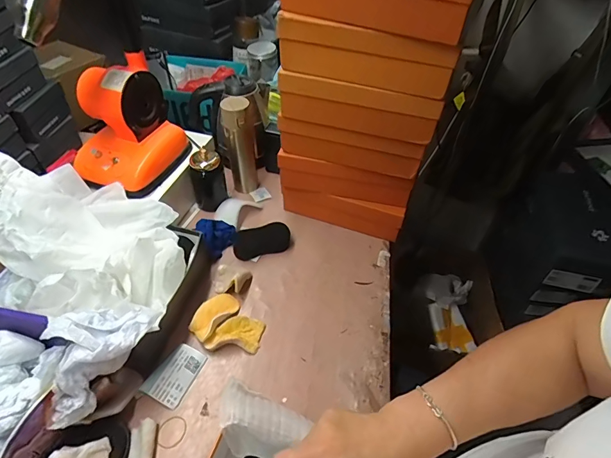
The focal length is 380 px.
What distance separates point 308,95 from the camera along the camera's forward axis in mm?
680

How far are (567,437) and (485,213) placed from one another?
2.876 feet

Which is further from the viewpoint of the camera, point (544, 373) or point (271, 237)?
point (271, 237)

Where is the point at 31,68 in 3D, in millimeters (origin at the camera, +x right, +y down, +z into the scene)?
(-652, -380, 907)

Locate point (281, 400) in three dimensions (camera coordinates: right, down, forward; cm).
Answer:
(-4.0, 28.7, 63.8)

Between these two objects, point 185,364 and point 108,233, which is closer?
point 185,364

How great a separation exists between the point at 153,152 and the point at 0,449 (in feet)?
1.861

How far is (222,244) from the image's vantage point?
2.756 ft

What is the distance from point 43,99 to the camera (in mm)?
957

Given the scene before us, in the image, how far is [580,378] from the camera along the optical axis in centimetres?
33.6

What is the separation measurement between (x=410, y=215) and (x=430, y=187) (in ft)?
0.345

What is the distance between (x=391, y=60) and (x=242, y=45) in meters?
0.771

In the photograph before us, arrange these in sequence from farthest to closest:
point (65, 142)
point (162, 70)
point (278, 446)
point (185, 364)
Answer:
point (162, 70), point (65, 142), point (185, 364), point (278, 446)

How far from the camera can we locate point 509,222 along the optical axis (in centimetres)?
101.8

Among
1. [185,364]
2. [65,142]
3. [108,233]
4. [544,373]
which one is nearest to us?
[544,373]

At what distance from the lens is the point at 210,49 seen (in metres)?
1.211

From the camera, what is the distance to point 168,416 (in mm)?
620

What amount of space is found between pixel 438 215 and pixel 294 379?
0.688 meters

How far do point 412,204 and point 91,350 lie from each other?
888 millimetres

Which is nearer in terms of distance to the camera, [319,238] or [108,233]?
[108,233]

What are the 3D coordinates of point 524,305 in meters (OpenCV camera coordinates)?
(0.582, 0.202, 1.015)

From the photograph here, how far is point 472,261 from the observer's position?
44.57 inches

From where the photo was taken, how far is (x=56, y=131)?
1002 millimetres
